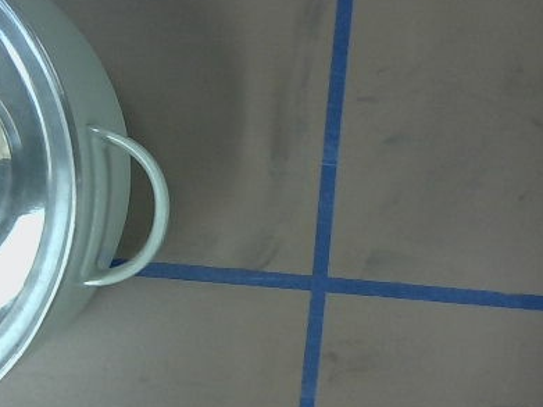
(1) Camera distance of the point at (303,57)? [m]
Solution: approx. 0.398 m
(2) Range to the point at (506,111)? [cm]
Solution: approx. 40.8 cm
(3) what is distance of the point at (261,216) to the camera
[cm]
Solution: approx. 40.6 cm
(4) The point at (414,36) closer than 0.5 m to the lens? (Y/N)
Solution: Y
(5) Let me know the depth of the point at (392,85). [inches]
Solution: approx. 15.8 in
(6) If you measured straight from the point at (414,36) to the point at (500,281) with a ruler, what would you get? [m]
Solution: approx. 0.165 m
